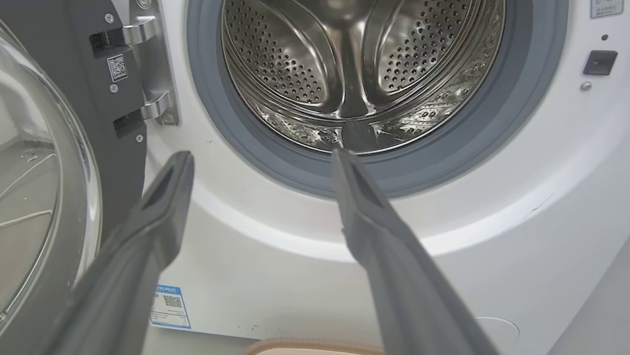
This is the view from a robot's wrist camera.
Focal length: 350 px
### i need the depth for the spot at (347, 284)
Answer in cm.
Approx. 48.7 centimetres

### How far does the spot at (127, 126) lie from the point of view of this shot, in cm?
Approx. 30.4 centimetres

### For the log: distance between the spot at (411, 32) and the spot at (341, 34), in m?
Approx. 0.138 metres

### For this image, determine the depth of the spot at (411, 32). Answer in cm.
Approx. 69.0 centimetres

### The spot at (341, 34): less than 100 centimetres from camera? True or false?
True

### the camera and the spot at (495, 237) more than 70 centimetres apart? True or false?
False

